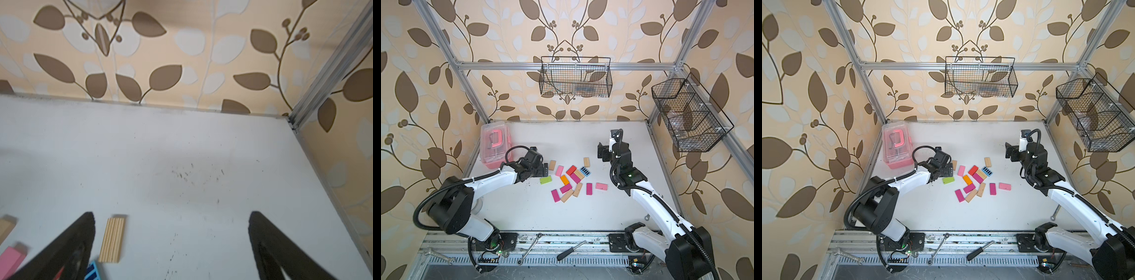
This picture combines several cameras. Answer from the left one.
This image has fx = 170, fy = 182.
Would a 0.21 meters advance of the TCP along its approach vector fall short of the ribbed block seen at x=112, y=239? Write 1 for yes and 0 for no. 0
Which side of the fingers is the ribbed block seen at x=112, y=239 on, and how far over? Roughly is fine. left by 10 centimeters
